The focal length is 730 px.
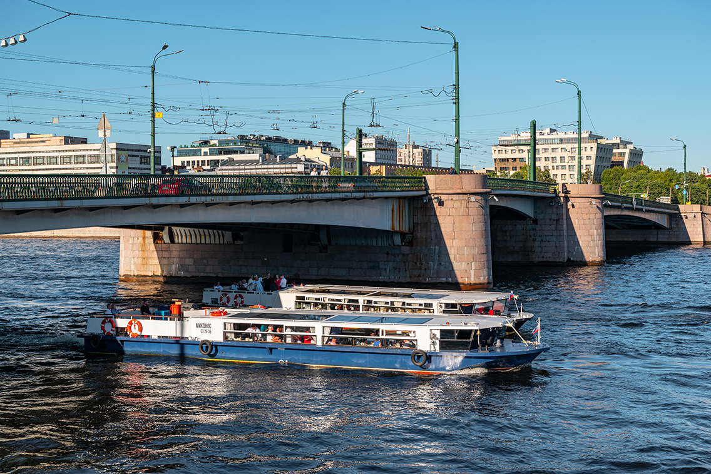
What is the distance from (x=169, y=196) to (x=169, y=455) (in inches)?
683

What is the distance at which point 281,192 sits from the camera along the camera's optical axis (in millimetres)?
39312

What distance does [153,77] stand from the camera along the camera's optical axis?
37.1 meters

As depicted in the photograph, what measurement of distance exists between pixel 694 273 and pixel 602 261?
847 cm

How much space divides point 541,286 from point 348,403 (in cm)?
2989

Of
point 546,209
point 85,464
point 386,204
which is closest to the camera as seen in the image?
point 85,464

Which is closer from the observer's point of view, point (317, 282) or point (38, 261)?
point (317, 282)

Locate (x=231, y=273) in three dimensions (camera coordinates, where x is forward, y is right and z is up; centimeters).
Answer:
(5291, -894, -265)

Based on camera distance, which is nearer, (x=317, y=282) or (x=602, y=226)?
(x=317, y=282)

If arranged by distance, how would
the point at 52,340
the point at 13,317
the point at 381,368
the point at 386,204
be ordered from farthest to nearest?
1. the point at 386,204
2. the point at 13,317
3. the point at 52,340
4. the point at 381,368

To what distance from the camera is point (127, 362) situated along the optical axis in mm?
28234

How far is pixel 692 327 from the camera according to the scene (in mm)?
34562

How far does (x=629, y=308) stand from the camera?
132 feet

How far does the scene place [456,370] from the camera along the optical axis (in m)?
25.9

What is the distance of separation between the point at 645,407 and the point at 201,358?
1603 centimetres

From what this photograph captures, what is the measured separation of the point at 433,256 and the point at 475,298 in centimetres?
1664

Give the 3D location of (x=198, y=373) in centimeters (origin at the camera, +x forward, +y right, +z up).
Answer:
(2647, -569, -492)

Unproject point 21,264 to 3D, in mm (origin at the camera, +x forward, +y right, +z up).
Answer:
(69625, -31771, -2591)

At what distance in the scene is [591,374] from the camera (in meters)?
25.8

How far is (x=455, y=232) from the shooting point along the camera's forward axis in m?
48.0

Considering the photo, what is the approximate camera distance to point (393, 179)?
4628 cm

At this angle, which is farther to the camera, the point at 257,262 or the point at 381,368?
the point at 257,262

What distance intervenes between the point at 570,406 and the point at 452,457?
5.63m
